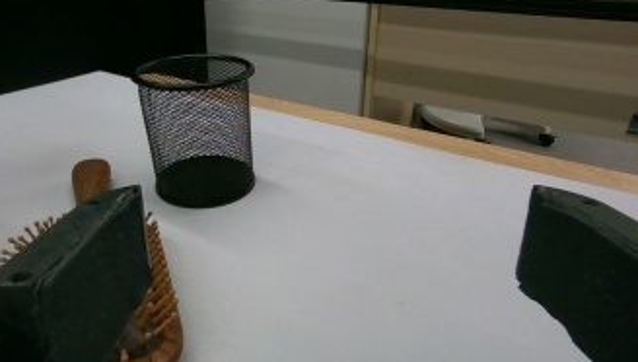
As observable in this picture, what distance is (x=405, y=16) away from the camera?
1400mm

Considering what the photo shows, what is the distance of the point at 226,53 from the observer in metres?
1.77

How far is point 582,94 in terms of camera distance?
1.26 m

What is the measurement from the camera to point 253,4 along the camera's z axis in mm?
1621

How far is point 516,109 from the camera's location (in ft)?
4.50

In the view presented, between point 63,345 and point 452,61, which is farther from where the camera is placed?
point 452,61

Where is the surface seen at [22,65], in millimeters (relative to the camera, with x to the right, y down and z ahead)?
(-955, -373, 1293)

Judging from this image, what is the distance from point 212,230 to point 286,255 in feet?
0.19

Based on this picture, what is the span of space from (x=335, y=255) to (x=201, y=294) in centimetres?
8.8

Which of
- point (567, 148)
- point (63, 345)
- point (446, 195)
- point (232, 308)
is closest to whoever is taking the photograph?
point (63, 345)

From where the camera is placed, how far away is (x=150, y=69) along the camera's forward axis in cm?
31.6

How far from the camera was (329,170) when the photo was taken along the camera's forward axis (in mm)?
385

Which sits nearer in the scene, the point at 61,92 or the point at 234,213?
the point at 234,213

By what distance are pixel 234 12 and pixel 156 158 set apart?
1539 millimetres

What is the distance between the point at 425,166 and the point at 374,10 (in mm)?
1190

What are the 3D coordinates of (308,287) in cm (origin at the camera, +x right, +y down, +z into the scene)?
(-0.7, 6.2, 24.9)

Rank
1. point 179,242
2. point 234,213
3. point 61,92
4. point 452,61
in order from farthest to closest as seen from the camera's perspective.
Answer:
point 452,61 → point 61,92 → point 234,213 → point 179,242

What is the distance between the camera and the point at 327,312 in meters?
0.23

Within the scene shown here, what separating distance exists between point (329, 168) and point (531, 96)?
45.97 inches

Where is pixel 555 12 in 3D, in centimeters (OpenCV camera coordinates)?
(51.5, -36.8, 94.6)

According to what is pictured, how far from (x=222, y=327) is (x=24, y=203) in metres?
0.21

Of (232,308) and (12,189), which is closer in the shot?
(232,308)

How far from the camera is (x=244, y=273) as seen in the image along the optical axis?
0.26 meters
